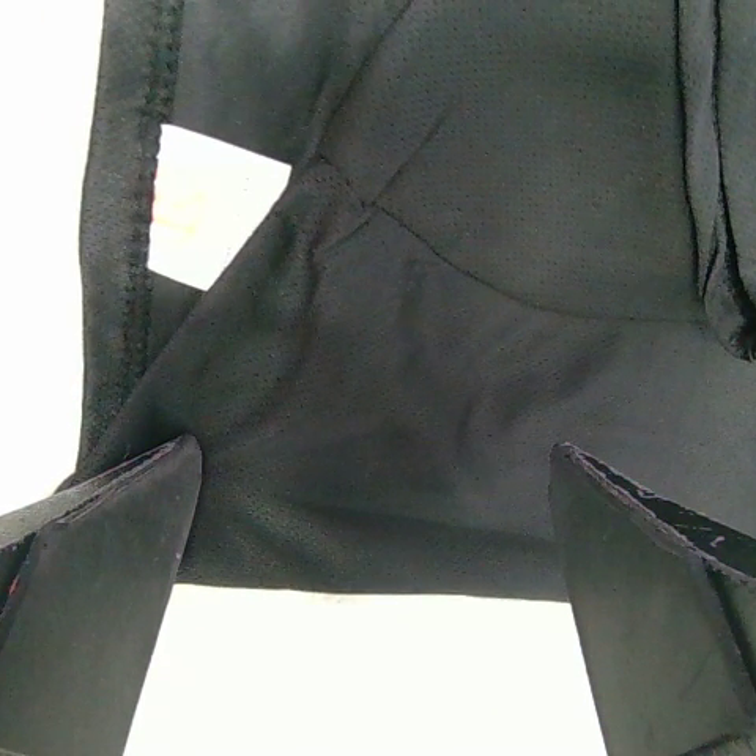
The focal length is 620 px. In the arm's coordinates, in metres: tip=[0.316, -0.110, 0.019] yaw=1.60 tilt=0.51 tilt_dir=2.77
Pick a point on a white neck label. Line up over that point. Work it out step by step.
White neck label: pixel (216, 205)
Spot straight below the gripper: (361, 430)
Offset right in the image ~ -0.030 m
Offset up in the image ~ 0.058 m
Image right, in the arm's axes = (cos(yaw), sin(yaw)) = (cos(1.60), sin(1.60)) = (-0.029, 1.000)
Image up, in the arm's axes = (-sin(yaw), cos(yaw)) = (-1.000, -0.029)
Move = offset right * image right + offset up * image up = -0.030 * (-0.029, 1.000) + 0.058 * (-1.000, -0.029) = (-0.057, -0.032) m
Goal = tip + move = (0.316, -0.110) + (-0.057, -0.032) = (0.259, -0.142) m
Length of the move = sqrt((-0.057)**2 + (-0.032)**2) = 0.065 m
Lined up before moving (within 0.02 m)? 0.065 >= 0.02, so no
